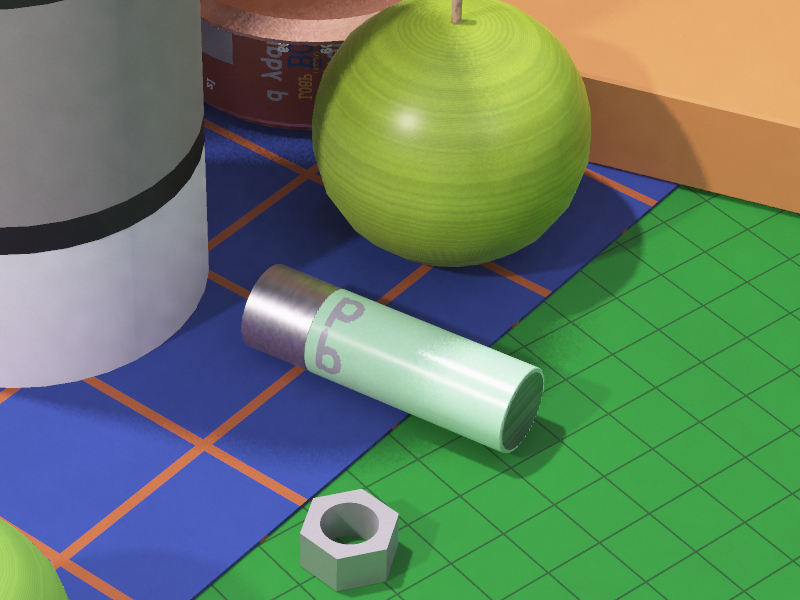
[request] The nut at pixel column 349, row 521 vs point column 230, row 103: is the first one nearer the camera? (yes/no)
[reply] Yes
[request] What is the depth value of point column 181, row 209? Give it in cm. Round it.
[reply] 60
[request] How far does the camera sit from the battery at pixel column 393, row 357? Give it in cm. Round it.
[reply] 58
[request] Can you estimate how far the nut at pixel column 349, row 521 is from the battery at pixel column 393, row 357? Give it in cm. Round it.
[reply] 4
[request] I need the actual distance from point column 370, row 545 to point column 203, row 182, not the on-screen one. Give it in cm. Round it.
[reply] 11
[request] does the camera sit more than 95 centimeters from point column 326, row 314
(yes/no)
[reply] No
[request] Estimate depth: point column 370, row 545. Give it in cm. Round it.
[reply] 55
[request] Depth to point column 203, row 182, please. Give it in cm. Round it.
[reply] 61
